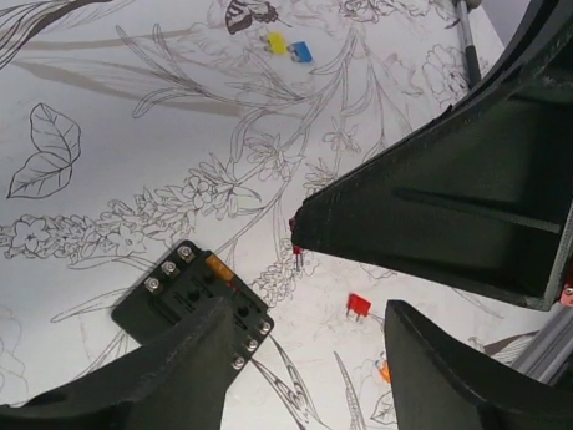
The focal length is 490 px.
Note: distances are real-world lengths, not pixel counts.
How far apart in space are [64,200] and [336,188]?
0.693 feet

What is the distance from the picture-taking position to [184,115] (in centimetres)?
36.4

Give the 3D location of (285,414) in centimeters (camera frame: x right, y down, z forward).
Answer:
(0.0, 13.5, 32.1)

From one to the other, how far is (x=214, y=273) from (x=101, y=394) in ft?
0.775

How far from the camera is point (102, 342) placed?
28.4cm

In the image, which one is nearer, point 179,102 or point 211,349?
point 211,349

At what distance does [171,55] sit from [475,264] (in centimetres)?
30.0

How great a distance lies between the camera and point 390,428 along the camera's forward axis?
0.356 metres

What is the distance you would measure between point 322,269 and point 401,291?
8.1 centimetres

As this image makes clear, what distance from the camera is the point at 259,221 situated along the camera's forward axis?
1.193ft

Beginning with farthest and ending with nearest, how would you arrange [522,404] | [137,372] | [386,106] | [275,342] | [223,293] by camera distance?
1. [386,106]
2. [275,342]
3. [223,293]
4. [137,372]
5. [522,404]

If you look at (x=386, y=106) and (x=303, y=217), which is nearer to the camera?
(x=303, y=217)

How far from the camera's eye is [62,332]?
0.276m

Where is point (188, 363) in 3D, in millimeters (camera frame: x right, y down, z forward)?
(-19, 29, 93)

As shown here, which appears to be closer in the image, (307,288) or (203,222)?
(203,222)

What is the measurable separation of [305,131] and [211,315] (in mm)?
310

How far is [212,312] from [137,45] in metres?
0.293

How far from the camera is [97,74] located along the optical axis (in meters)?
0.342

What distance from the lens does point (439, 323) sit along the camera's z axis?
1.366ft

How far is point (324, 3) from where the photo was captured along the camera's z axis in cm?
48.4

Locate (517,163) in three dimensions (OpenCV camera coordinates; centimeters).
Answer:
(6.9, -1.5, 14.4)

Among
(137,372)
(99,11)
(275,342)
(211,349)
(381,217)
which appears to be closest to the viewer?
(137,372)

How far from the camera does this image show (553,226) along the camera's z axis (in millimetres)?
133
